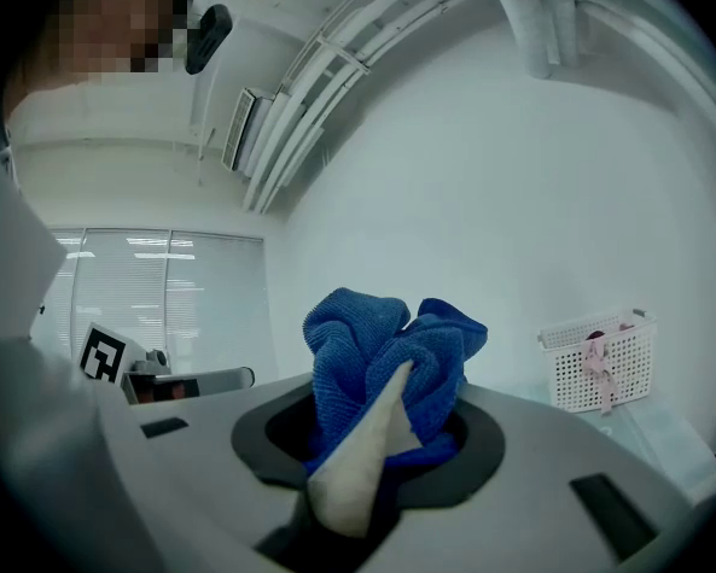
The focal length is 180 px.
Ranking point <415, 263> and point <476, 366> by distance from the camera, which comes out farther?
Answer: Farther: point <415, 263>
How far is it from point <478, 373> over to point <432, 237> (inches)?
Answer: They're about 26.2 inches apart.
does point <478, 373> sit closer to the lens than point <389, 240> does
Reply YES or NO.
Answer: YES
